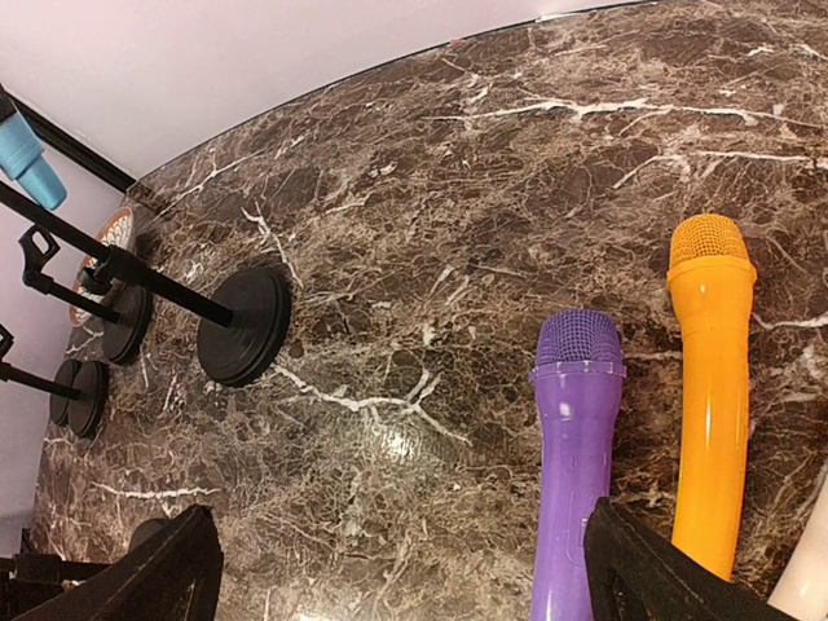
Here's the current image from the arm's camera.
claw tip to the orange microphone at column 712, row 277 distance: 7.0in.
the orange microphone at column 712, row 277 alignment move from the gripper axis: 5.7in to the right, then 1.1in up.
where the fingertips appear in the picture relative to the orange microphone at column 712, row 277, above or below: Below.
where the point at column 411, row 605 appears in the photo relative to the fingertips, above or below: Below.
